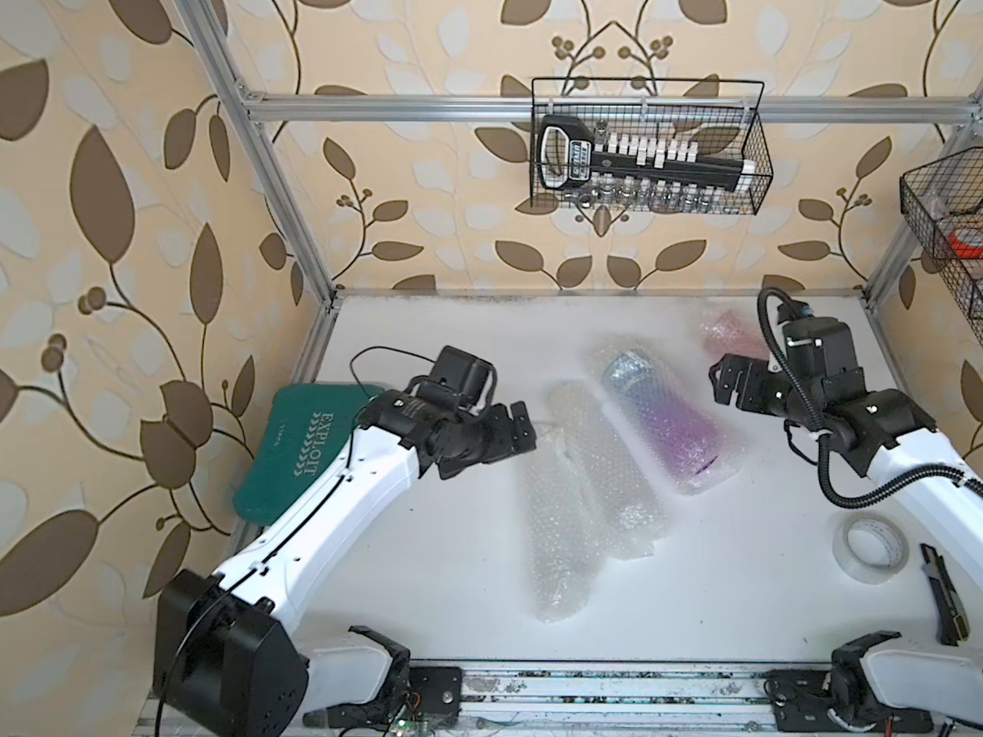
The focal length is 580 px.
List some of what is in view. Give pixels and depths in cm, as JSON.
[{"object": "black socket set holder", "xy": [571, 156], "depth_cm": 86.1}]
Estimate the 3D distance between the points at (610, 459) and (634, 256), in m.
0.483
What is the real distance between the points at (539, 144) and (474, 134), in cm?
19.4
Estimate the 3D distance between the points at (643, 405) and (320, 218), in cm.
73.0
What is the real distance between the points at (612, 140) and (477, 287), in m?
0.537
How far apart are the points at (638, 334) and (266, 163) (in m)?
0.729
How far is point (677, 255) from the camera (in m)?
1.192
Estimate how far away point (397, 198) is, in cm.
108.8
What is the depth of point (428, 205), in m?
1.104
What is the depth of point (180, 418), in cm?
79.6
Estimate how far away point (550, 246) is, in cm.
117.7
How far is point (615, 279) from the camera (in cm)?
125.1
